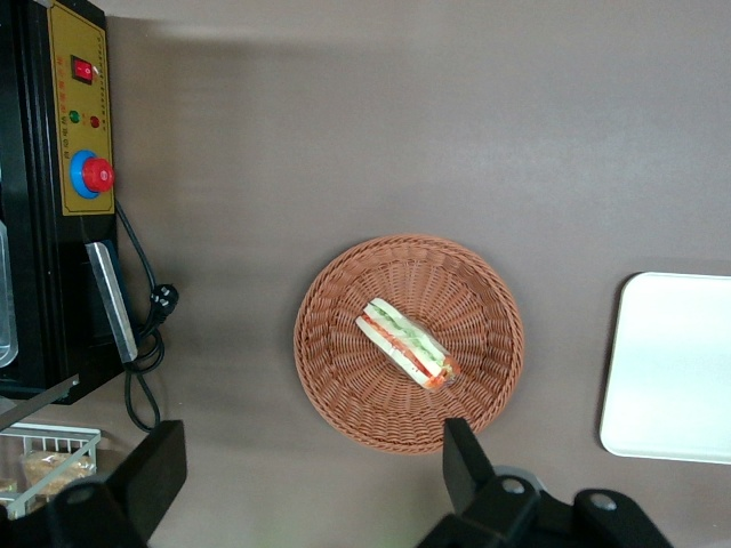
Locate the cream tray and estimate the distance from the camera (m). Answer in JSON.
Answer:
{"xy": [674, 378], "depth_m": 0.609}

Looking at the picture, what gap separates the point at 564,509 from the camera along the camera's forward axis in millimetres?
104

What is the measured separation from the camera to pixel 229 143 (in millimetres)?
591

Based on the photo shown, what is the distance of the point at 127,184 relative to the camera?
60.9 cm

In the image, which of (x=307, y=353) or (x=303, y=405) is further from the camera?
(x=303, y=405)

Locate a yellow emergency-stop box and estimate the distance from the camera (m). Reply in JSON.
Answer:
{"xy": [86, 137], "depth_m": 0.535}

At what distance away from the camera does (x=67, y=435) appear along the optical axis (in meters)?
0.666

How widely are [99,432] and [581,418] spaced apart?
2.362 feet

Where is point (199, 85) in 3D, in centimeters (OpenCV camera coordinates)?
(-22.3, -25.7, 58.0)

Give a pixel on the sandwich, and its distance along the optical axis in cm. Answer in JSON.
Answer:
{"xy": [406, 343], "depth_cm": 54.2}

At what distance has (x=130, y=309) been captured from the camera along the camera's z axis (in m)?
0.630

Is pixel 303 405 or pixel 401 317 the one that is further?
pixel 303 405

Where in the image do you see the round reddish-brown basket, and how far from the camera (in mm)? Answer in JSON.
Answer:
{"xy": [343, 389], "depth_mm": 620}

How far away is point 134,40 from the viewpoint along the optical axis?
57.6 cm

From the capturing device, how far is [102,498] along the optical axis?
0.104 m

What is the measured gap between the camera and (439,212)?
59.1cm

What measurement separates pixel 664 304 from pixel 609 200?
16.1cm

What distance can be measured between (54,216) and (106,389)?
29.6 centimetres

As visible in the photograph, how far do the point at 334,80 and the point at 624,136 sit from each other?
0.377 meters

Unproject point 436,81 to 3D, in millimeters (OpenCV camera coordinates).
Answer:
(87, -253, 562)
